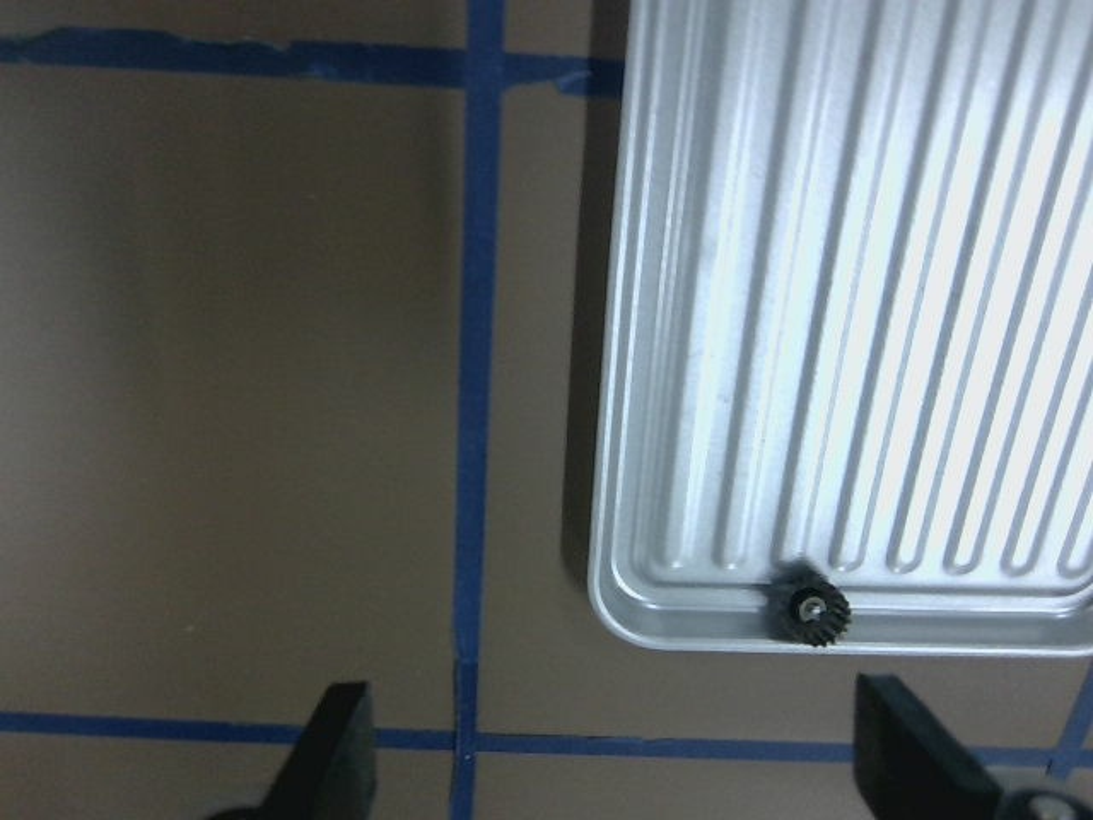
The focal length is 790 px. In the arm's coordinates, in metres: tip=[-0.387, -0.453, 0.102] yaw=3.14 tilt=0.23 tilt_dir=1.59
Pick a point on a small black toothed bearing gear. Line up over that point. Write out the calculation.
Small black toothed bearing gear: pixel (810, 610)
Where the gripper would land: (583, 475)
Error right in the picture ≈ 0.076 m
Error up in the picture ≈ -0.048 m
Picture right, in the arm's axes = (cos(yaw), sin(yaw)) = (cos(3.14), sin(3.14)) = (-1.000, 0.002)
Picture up, in the arm's axes = (-sin(yaw), cos(yaw)) = (-0.002, -1.000)
Move = error right · picture right + error up · picture up = 0.076 · (-1.000, 0.002) + (-0.048) · (-0.002, -1.000) = (-0.076, 0.048) m
Target = tip + move = (-0.387, -0.453) + (-0.076, 0.048) = (-0.463, -0.405) m
Length of the move = √((-0.076)² + 0.048²) = 0.090 m
Lined up before moving (within 0.02 m)? 0.090 ≥ 0.02, so no
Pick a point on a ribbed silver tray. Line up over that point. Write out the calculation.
Ribbed silver tray: pixel (847, 357)
Where the gripper would land: (583, 475)
Error right in the picture ≈ 0.082 m
Error up in the picture ≈ 0.039 m
Picture right, in the arm's axes = (cos(yaw), sin(yaw)) = (cos(3.14), sin(3.14)) = (-1.000, 0.002)
Picture up, in the arm's axes = (-sin(yaw), cos(yaw)) = (-0.002, -1.000)
Move = error right · picture right + error up · picture up = 0.082 · (-1.000, 0.002) + 0.039 · (-0.002, -1.000) = (-0.082, -0.039) m
Target = tip + move = (-0.387, -0.453) + (-0.082, -0.039) = (-0.469, -0.492) m
Length of the move = √((-0.082)² + (-0.039)²) = 0.091 m
Lined up before moving (within 0.02 m)? 0.091 ≥ 0.02, so no
